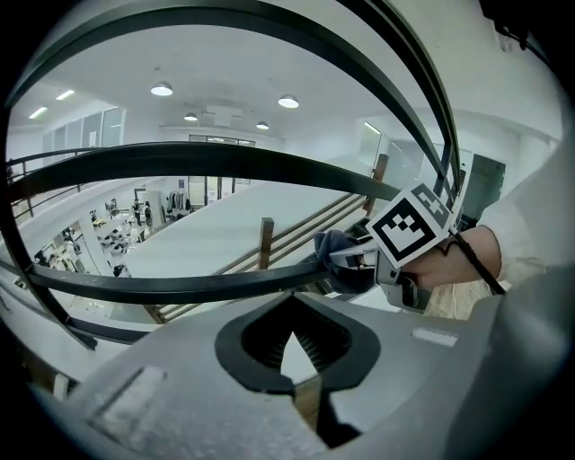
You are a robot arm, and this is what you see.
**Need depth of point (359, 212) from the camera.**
239.0 cm, roughly.

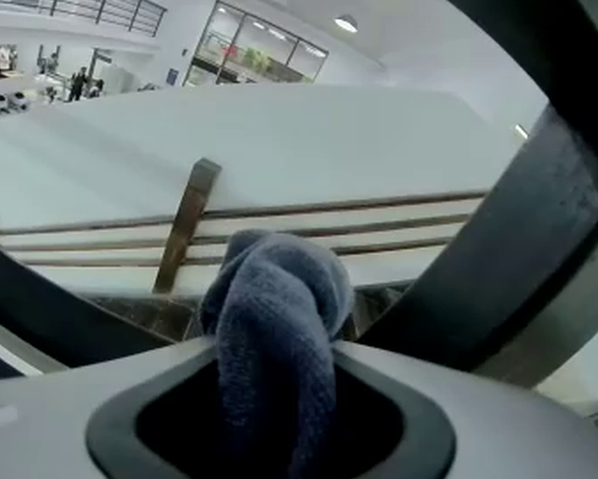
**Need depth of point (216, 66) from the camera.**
626.7 cm, roughly.

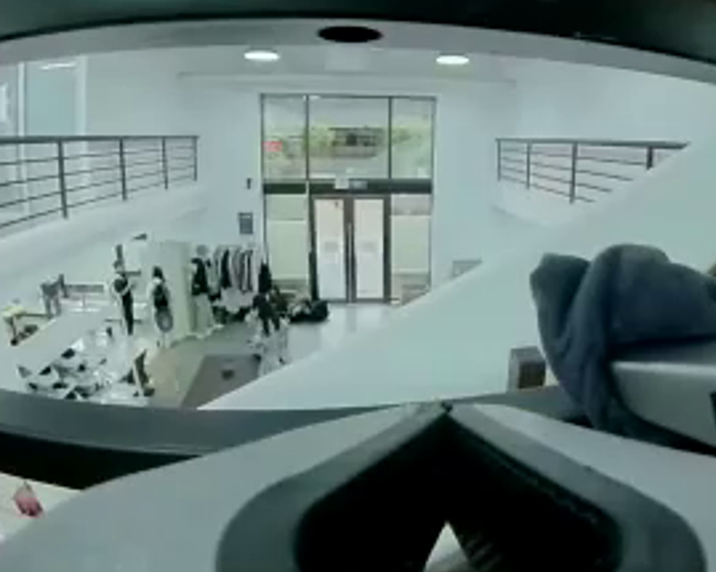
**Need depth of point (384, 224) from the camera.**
809.3 cm, roughly.

